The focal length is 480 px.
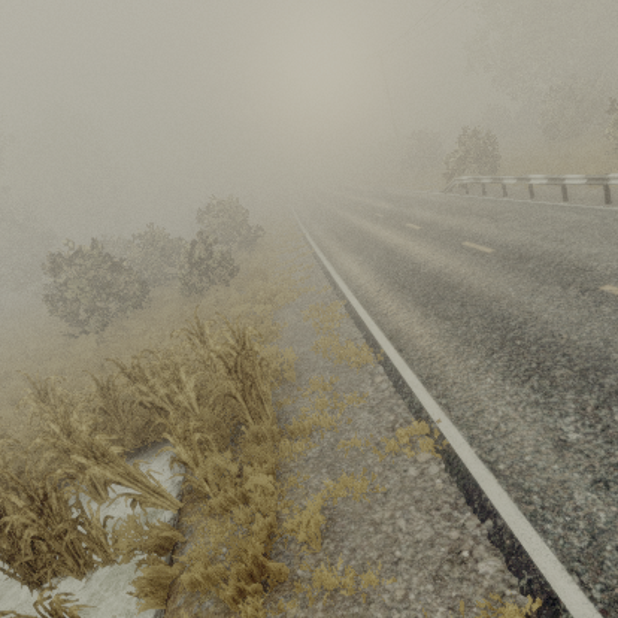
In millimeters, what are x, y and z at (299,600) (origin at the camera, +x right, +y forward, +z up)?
(-94, 4345, -2736)

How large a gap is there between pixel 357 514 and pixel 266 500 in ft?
3.83

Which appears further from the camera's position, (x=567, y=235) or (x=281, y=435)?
(x=567, y=235)

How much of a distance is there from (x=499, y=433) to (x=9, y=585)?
22.7 ft

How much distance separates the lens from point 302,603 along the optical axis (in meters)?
4.30

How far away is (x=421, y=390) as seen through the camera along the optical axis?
22.9 ft

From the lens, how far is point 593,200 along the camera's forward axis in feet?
49.0

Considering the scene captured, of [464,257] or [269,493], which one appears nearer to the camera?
[269,493]

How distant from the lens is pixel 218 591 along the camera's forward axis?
15.5ft

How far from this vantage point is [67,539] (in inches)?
220

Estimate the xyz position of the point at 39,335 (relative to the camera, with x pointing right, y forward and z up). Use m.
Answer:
(-13.61, 23.67, -1.38)

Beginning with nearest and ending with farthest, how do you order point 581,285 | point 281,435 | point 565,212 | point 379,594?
point 379,594 < point 281,435 < point 581,285 < point 565,212

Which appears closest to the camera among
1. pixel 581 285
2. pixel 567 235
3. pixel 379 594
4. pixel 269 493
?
pixel 379 594

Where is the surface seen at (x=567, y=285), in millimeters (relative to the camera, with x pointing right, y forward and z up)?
(4587, 8648, 383)

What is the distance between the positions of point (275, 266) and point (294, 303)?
7.29 m

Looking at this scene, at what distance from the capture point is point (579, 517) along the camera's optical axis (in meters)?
4.11

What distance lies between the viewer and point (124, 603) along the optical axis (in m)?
5.65

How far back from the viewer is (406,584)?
4.19 meters

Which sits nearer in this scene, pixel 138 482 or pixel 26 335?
pixel 138 482

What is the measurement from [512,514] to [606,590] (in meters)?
0.98

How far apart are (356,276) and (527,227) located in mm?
4839
